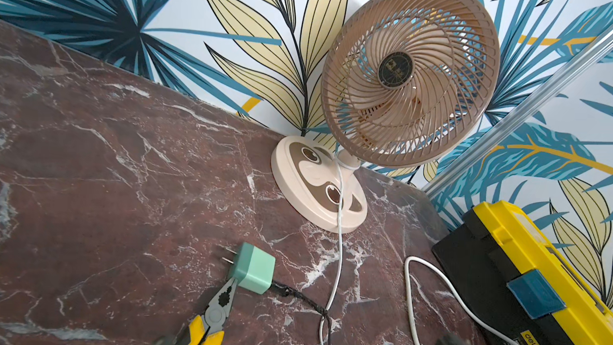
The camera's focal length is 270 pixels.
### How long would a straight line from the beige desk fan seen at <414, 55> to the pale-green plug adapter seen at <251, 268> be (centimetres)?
33.1

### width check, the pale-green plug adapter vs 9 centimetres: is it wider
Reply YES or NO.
NO

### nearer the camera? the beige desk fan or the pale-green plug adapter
pale-green plug adapter

